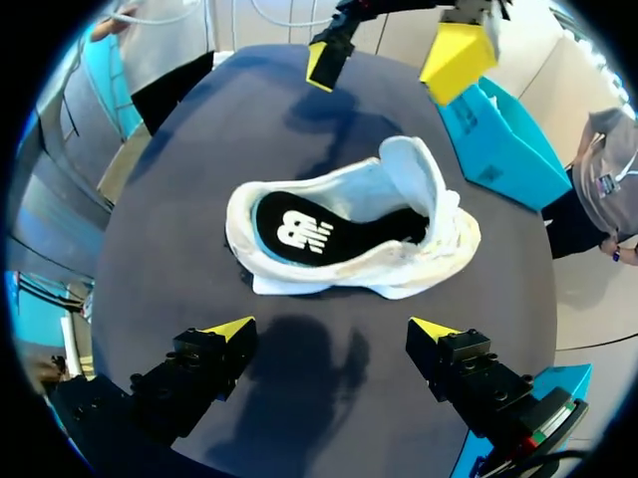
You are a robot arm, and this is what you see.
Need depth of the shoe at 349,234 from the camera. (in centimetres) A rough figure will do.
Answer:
20 cm.
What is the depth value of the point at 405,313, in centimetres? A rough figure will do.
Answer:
23 cm.
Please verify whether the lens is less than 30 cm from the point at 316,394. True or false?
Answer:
True.
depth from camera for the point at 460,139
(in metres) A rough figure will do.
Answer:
0.33 m.
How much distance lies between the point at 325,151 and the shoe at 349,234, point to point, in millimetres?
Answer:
165 mm.
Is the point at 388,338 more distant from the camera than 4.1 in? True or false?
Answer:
True.
